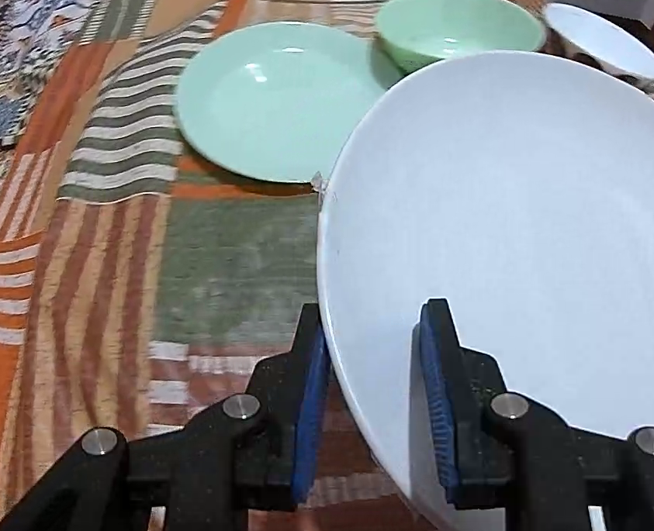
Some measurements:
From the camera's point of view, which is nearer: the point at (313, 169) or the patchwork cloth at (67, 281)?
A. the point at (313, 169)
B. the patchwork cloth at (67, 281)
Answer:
B. the patchwork cloth at (67, 281)
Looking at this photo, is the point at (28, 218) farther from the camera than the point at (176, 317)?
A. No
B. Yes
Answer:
B. Yes
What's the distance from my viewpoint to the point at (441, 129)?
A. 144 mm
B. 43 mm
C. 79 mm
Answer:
A. 144 mm
